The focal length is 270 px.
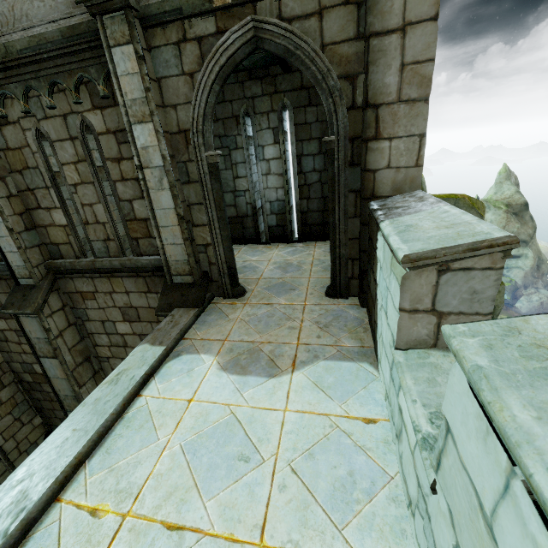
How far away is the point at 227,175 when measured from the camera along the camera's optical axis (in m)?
7.55

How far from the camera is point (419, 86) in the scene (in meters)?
3.11

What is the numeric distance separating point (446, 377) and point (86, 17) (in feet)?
19.5

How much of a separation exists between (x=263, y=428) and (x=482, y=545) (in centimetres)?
198

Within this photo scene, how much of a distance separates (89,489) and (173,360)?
1549mm

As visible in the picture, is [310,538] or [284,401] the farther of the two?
[284,401]

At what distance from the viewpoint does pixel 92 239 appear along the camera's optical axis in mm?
5594

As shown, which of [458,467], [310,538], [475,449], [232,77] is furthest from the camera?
[232,77]

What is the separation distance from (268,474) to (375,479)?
33.3 inches

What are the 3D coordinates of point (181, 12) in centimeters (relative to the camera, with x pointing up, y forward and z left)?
(334, 350, 119)

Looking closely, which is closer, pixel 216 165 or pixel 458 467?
pixel 458 467

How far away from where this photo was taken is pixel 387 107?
3.25 meters

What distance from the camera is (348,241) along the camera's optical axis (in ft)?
14.0

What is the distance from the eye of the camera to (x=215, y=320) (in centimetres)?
452

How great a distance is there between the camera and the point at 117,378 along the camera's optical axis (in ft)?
11.0

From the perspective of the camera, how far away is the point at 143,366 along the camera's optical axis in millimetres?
3533

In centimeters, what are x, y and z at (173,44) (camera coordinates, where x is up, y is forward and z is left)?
(312, 371, 136)

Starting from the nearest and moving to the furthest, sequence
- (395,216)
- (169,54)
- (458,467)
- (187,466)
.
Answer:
1. (458,467)
2. (187,466)
3. (395,216)
4. (169,54)

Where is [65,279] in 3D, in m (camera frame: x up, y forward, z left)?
(-0.12, 6.11, 4.65)

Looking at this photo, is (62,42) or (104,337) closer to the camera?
(62,42)

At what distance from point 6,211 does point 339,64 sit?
252 inches

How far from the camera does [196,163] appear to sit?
421 centimetres

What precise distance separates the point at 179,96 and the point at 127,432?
14.3ft
